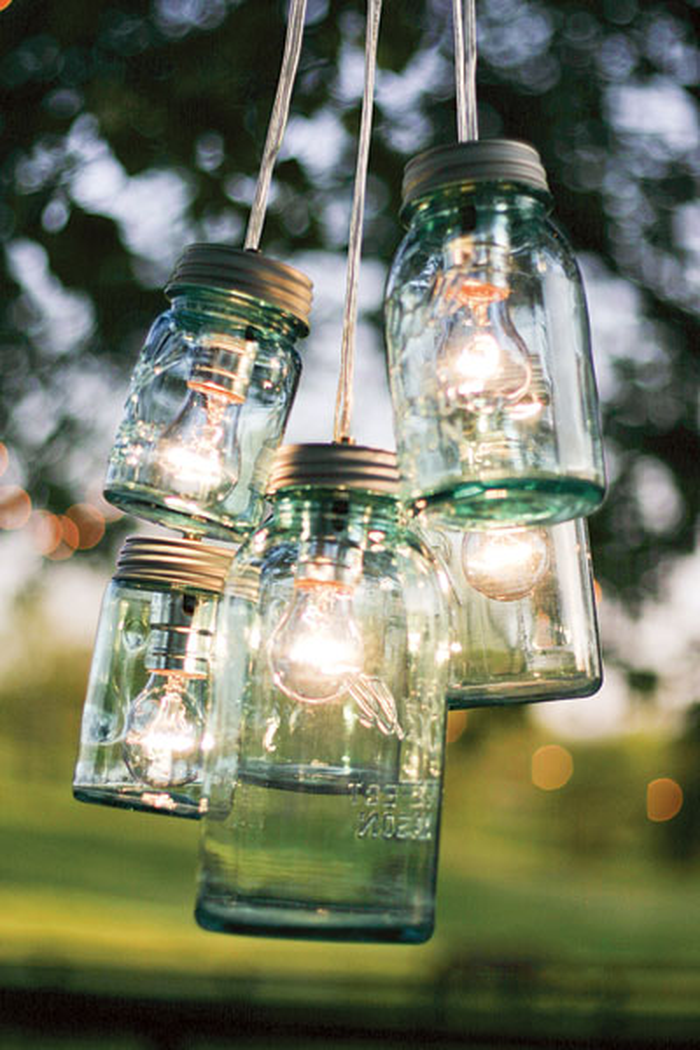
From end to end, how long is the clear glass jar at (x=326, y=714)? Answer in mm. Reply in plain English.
At its longest, the clear glass jar at (x=326, y=714) measures roughly 246 millimetres.
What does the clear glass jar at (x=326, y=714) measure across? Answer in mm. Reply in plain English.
To fit around the clear glass jar at (x=326, y=714), the fingers should spread 114 millimetres.
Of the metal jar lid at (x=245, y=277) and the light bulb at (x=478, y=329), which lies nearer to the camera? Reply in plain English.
Between the metal jar lid at (x=245, y=277) and the light bulb at (x=478, y=329), the lens is nearest to the light bulb.
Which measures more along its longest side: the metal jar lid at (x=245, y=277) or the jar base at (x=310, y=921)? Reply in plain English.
Comparing the real dimensions of the metal jar lid at (x=245, y=277) and the jar base at (x=310, y=921), the bigger is the jar base.
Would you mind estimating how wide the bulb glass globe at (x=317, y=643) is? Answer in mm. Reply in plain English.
Measured across, the bulb glass globe at (x=317, y=643) comes to 46 millimetres.
